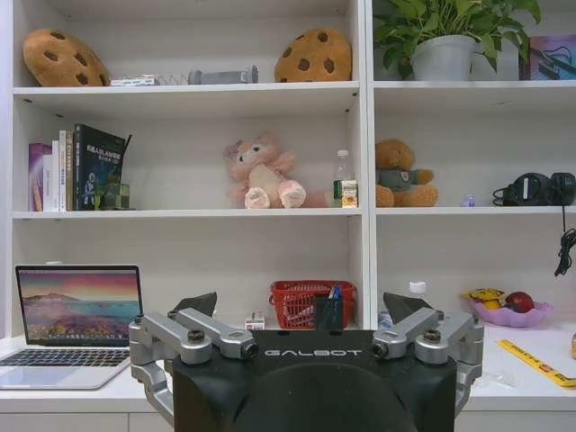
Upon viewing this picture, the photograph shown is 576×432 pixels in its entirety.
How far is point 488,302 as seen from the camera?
1070 millimetres

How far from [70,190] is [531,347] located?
4.222 ft

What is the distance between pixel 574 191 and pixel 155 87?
1.191 meters

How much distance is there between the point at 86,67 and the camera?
1.049 metres

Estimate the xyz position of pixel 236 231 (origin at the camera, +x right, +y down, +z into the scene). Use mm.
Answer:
(-160, 45, 1182)

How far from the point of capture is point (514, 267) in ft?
3.841

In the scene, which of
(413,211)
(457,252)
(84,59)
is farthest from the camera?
(457,252)

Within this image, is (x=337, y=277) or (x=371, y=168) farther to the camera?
(x=337, y=277)

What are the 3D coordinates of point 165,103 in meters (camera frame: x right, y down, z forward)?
(-0.354, -0.342, 1.045)

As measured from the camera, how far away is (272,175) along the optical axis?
1075mm

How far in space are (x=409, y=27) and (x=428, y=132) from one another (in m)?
0.345

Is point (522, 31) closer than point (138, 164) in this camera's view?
Yes

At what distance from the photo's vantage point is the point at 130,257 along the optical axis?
1186 millimetres

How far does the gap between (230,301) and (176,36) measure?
3.025ft

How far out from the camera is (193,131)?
1189mm

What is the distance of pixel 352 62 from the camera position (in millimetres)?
1044

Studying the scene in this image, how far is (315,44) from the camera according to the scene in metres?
1.063

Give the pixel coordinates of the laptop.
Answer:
[77,320]
